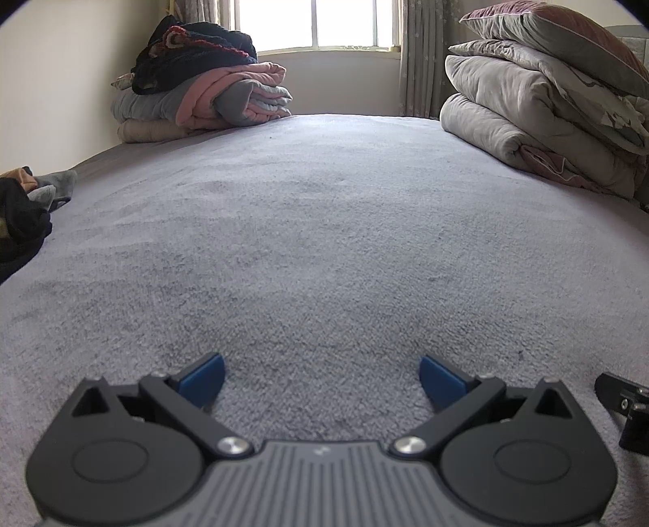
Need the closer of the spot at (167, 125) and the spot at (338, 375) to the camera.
Looks like the spot at (338, 375).
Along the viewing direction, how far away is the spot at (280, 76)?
1072 millimetres or so.
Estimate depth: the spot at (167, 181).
435 millimetres or so.
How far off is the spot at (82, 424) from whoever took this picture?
53 millimetres, roughly.
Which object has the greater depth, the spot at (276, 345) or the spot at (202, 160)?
The spot at (202, 160), it's more distant.
